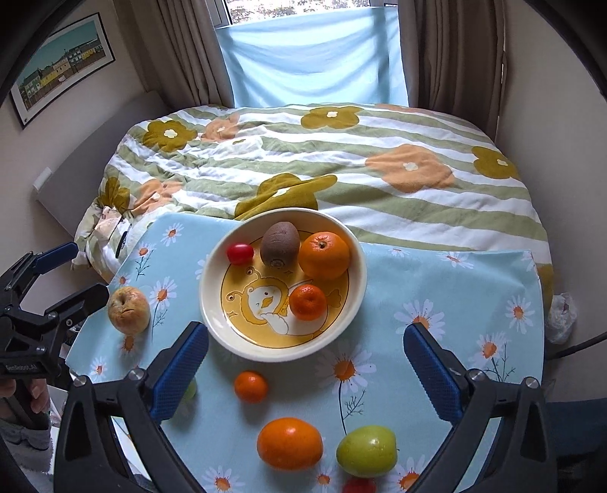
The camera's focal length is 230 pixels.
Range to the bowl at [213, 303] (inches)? From the lens, the bowl at [213, 303] is about 10.5 in away.
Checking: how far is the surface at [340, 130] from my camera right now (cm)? Looking through the camera, the surface at [340, 130] is about 80.7 cm away.
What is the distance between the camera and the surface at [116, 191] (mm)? The surface at [116, 191] sits 793 mm from the camera.
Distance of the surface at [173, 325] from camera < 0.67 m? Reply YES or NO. YES.
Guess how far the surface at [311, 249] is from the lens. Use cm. The distance between the lens and the surface at [311, 249] is 25.0 cm.
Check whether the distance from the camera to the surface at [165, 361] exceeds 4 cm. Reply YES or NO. YES.
